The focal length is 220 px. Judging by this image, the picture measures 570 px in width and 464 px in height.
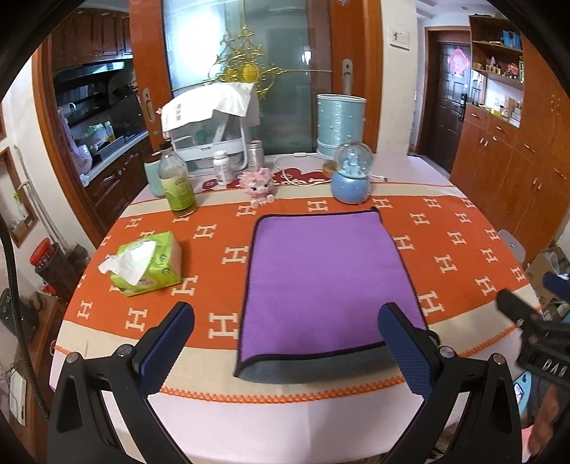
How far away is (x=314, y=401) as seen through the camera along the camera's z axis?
0.226m

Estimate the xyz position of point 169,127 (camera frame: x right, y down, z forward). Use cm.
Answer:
(-35.2, -35.2, 54.6)

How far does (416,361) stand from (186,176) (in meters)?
0.541

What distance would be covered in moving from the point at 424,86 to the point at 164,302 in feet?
12.025

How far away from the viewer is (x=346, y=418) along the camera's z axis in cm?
20.3

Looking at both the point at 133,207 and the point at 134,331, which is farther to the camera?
the point at 133,207

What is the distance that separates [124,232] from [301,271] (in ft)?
1.654

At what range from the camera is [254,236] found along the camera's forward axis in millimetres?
442

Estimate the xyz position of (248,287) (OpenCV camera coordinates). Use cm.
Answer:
(-6.0, 7.7, 36.0)

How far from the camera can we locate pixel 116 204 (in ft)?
4.202

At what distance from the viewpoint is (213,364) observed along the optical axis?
10.53 inches

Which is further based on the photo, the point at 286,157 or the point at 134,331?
the point at 286,157

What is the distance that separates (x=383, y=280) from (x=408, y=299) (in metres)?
0.058

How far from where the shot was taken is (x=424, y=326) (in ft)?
0.915

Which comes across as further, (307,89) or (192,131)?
(307,89)

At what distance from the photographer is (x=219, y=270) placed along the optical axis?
0.397m

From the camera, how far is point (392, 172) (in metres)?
0.662
